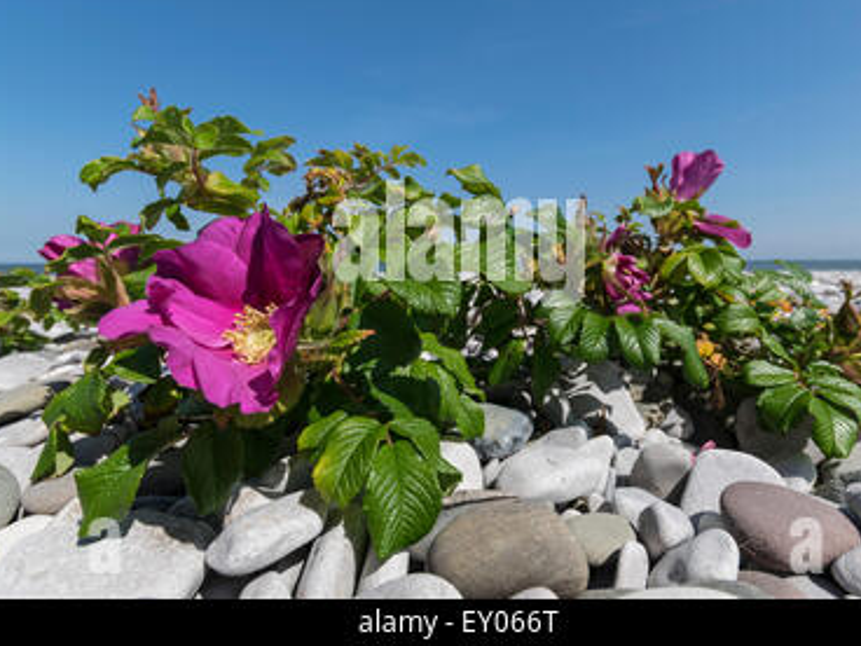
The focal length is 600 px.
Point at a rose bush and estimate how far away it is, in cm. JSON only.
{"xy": [410, 340], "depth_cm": 28.2}
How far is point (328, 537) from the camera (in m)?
0.269
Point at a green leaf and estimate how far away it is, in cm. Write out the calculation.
Location: (401, 497)
Endpoints: (387, 558), (405, 441)
Apparent size = √((405 - 387)² + (558 - 441)²) = 118 px
True size ≈ 4.9 cm
Depth = focal length × true size / apparent size = 600 × 4.9 / 118 = 24.9 cm
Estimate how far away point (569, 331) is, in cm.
33.8
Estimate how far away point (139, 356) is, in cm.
27.6
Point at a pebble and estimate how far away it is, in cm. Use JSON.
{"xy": [104, 562], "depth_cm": 26.2}
